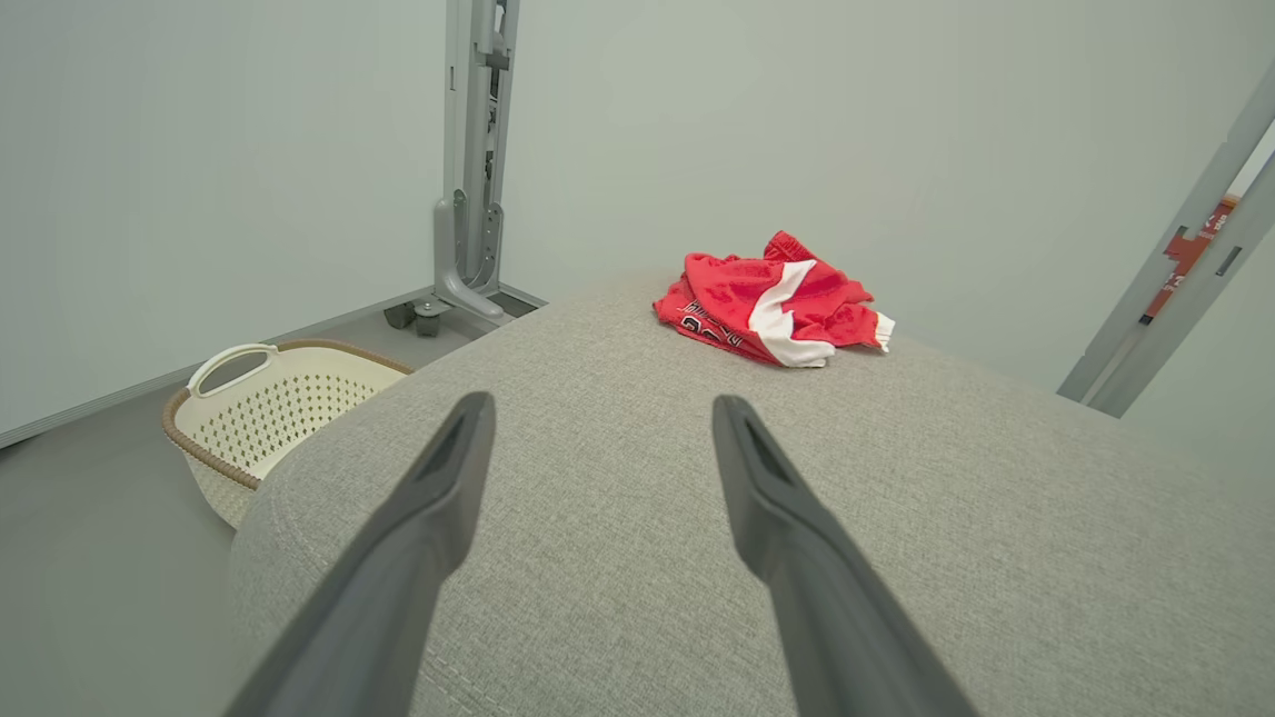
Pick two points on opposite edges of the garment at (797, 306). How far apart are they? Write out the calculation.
Actual span: about 17.8 cm
Edges: (685, 265), (888, 339)
Apparent span = sqrt((888 - 685)^2 + (339 - 265)^2) = 216 px
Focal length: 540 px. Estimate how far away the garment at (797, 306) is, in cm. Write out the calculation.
Depth = focal length * actual span / apparent span = 540 * 17.8 / 216 = 44.5 cm
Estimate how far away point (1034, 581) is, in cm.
25.6
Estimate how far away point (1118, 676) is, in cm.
22.0
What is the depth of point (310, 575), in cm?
25.2
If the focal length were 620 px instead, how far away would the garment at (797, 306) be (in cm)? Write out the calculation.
Depth = focal length * actual span / apparent span = 620 * 17.8 / 216 = 51.1 cm
